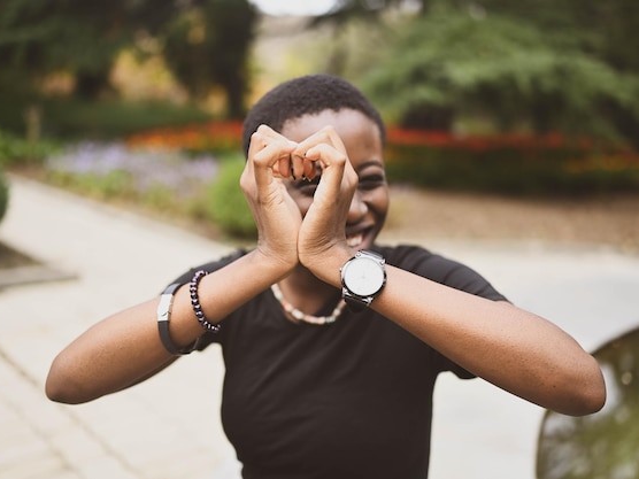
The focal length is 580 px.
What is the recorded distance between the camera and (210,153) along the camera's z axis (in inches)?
528

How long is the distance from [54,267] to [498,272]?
497cm

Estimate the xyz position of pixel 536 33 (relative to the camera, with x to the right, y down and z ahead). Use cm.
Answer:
(373, -354, 1010)

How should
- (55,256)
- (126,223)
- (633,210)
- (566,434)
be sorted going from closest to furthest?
(566,434) < (55,256) < (126,223) < (633,210)

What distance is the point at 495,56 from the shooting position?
9.42m

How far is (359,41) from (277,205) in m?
24.3

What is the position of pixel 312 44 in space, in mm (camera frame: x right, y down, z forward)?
(-568, -14739, 43934)

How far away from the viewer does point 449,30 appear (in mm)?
10097

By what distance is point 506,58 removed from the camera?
368 inches

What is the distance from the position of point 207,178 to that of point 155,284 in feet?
15.0

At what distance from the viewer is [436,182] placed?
1268 centimetres

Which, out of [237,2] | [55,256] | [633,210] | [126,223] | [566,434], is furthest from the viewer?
[237,2]

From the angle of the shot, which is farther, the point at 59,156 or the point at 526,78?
the point at 59,156

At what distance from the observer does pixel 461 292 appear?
1194mm

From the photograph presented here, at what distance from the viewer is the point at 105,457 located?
9.12 ft

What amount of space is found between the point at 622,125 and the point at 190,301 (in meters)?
17.2

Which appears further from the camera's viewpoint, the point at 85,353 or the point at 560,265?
the point at 560,265

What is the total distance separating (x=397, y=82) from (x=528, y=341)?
9.33 metres

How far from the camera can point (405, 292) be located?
1169 mm

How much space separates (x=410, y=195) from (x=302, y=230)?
10556 mm

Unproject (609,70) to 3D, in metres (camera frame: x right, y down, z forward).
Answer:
(4.95, -2.88, 10.04)

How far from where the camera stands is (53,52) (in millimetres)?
13067
